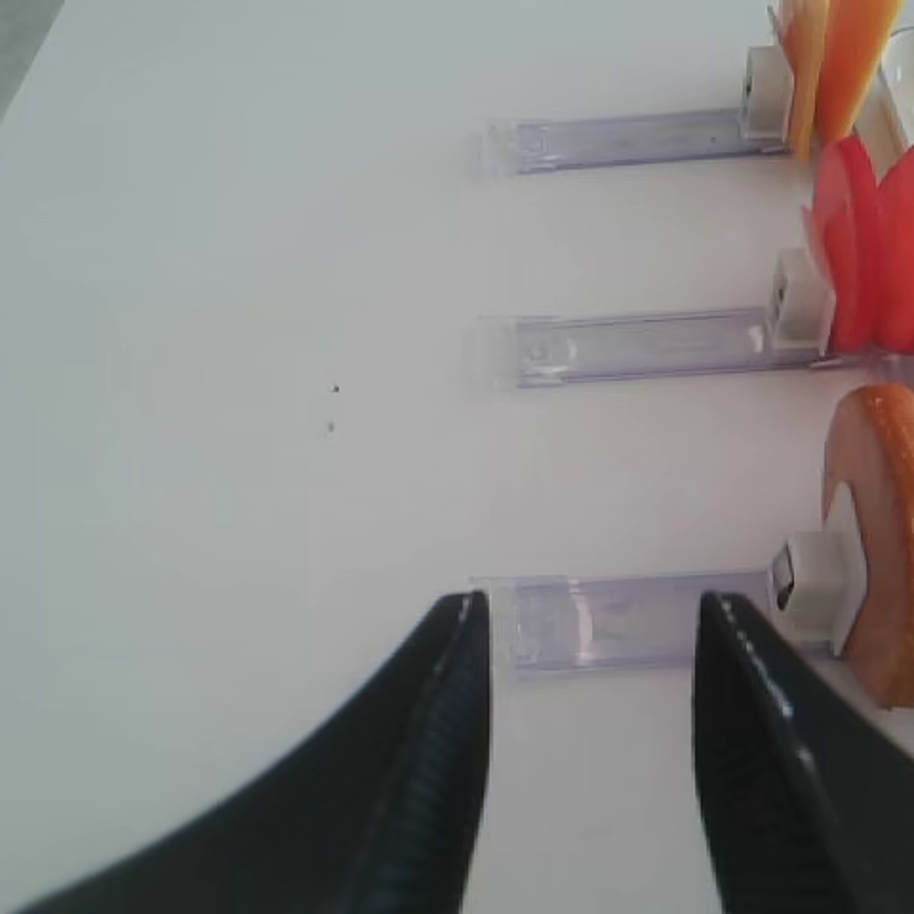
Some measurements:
fingertips → the small white stop seen at (819, 583) (cm) = 18.5
